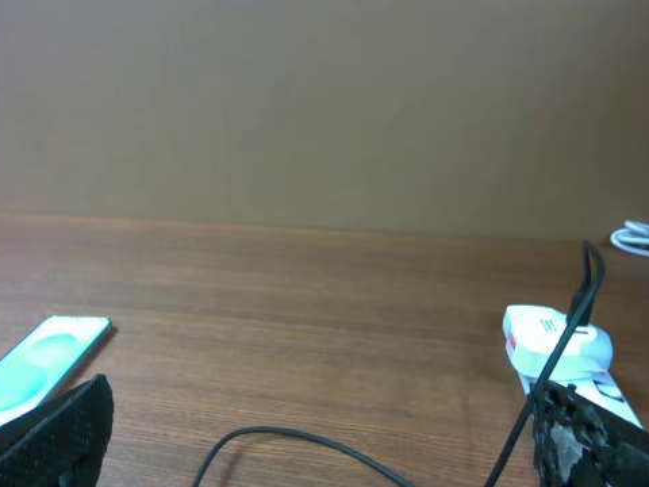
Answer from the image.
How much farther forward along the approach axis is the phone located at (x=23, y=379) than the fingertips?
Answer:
0.199 m
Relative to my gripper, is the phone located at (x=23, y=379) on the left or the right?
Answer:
left
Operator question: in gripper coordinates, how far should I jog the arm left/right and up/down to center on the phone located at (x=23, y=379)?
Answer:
0.243 m left, 0.175 m down
